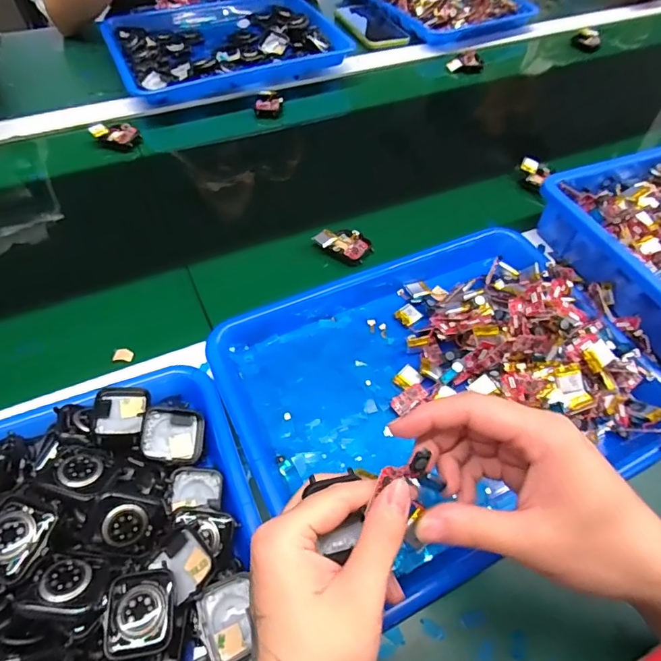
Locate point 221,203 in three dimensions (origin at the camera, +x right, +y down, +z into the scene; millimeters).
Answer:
(-270, -315, 1153)

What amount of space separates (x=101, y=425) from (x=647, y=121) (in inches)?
58.04

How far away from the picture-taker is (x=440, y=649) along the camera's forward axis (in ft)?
0.96

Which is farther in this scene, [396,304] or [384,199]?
[384,199]

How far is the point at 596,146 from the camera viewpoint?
4.417 ft

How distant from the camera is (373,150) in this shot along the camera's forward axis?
3.085ft

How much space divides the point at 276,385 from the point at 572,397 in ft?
0.76

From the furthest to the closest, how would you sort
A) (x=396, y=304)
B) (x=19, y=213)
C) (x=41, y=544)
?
1. (x=19, y=213)
2. (x=396, y=304)
3. (x=41, y=544)

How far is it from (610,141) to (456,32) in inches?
32.67

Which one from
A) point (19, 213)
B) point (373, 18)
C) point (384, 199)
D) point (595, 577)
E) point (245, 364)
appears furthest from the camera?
point (384, 199)

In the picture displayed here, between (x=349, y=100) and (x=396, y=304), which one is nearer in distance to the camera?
(x=396, y=304)

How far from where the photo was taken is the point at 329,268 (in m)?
0.49

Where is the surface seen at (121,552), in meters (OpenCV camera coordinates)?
(-0.128, 0.136, 0.285)

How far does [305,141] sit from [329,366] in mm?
642

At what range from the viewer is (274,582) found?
21.2 centimetres

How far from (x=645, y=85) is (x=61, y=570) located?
4.939 ft

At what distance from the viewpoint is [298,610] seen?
0.674ft

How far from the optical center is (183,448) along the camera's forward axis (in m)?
0.33

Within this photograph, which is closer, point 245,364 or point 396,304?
point 245,364

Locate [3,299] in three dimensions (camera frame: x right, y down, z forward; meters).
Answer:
(-1.034, -0.099, 1.471)

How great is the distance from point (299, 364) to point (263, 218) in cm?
82.8

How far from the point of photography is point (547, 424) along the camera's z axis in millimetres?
230

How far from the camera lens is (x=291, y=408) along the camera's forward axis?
0.37m
